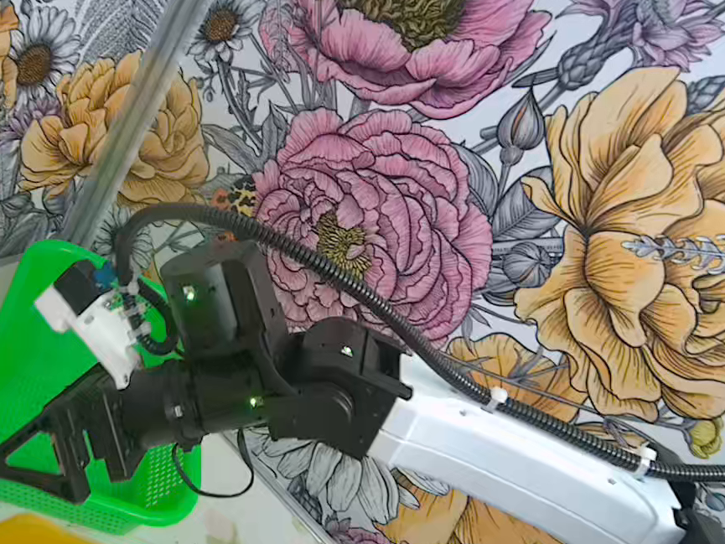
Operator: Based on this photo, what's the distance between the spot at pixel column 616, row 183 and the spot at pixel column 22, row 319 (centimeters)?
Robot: About 70.5 cm apart.
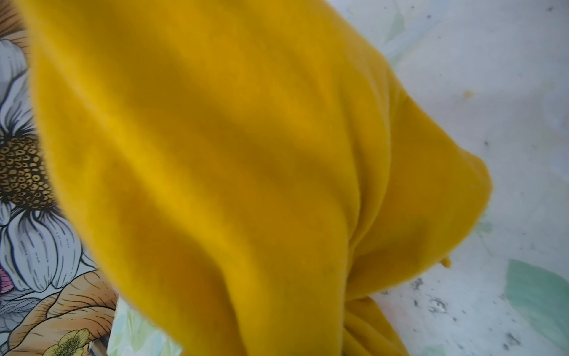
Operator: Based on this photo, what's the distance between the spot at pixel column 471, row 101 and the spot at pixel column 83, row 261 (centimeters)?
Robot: About 56.7 cm apart.
